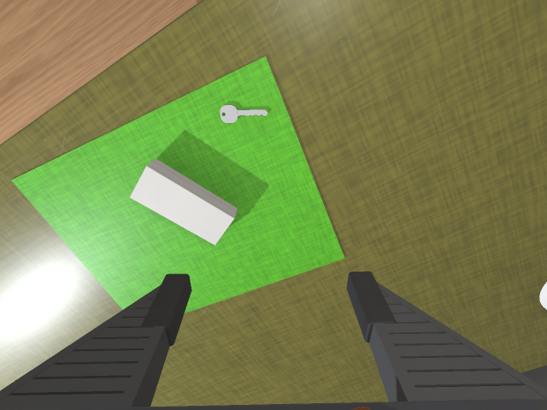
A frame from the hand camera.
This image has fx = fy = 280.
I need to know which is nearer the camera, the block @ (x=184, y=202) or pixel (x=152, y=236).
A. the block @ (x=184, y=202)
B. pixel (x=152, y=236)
A

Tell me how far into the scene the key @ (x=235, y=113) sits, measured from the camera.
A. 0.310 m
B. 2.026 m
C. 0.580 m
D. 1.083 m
A

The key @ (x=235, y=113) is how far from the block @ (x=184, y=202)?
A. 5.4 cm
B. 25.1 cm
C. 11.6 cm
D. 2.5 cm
C

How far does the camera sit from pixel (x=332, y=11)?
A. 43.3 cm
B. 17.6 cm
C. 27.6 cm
C

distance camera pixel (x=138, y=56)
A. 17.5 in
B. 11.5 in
B

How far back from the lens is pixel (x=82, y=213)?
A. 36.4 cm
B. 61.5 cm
A

